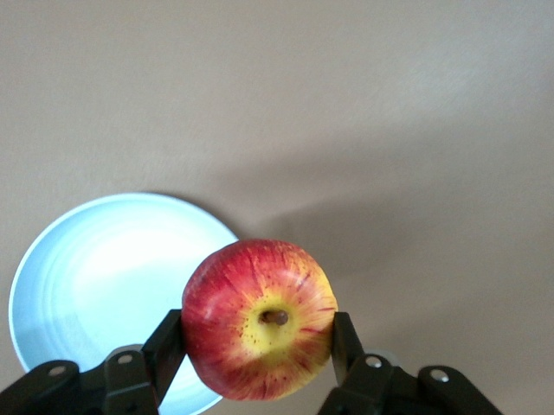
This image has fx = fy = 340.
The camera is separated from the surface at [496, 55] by 30.3cm.
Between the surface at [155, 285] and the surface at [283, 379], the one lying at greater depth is the surface at [155, 285].
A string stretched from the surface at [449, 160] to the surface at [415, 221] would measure 6.5cm.
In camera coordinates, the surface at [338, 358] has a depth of 13.5cm.
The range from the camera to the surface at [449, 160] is 30.9cm.
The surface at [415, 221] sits 31.3cm from the camera.
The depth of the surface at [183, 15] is 27.1cm.
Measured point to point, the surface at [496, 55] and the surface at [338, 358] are 31.5cm apart.
